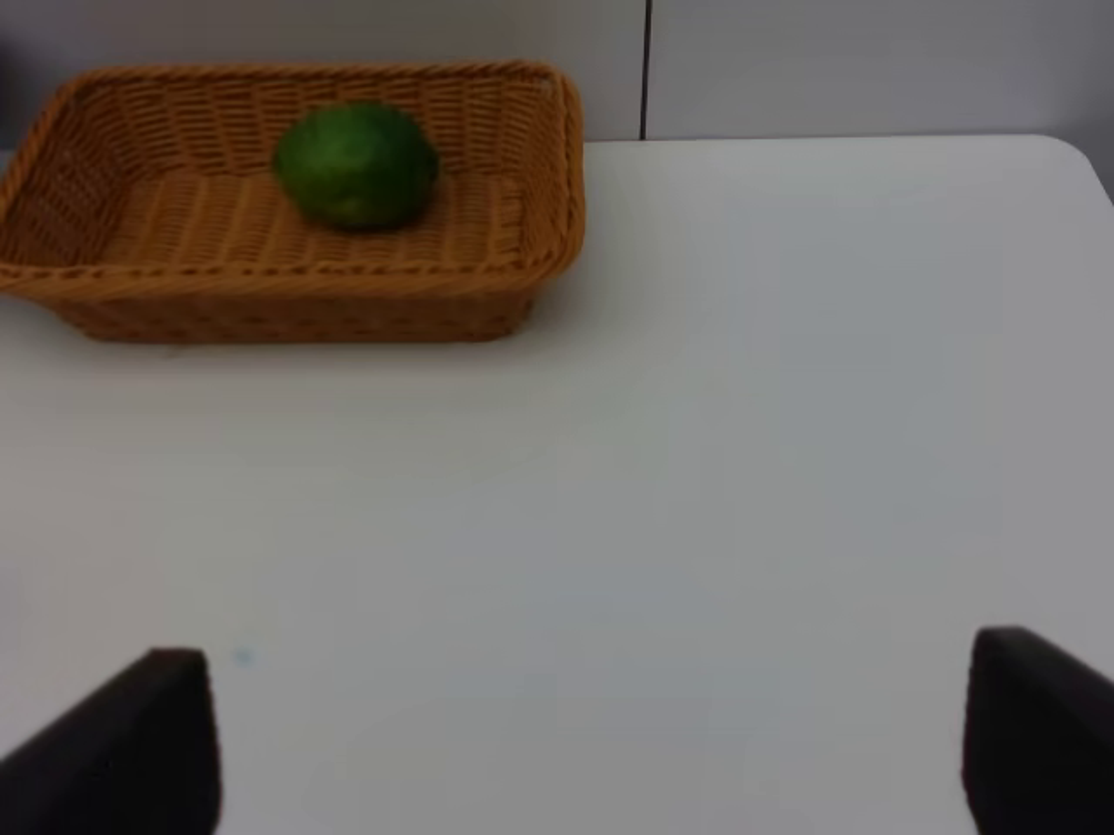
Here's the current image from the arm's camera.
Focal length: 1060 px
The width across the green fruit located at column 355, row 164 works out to 0.091 m.
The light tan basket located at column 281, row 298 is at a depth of 0.498 m.
